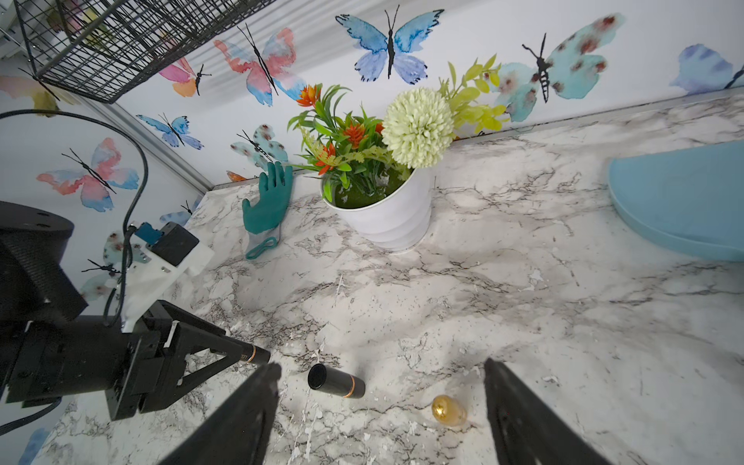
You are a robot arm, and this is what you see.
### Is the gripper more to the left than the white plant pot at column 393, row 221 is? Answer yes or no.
Yes

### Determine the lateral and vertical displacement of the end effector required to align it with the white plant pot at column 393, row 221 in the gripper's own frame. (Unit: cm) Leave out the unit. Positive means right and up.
(2.0, -3.1)

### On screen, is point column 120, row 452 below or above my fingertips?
Below

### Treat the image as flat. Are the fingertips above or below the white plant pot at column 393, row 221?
Below

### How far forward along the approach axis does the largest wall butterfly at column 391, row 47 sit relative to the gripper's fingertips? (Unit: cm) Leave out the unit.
37.2

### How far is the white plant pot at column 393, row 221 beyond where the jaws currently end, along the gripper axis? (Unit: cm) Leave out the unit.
19.7

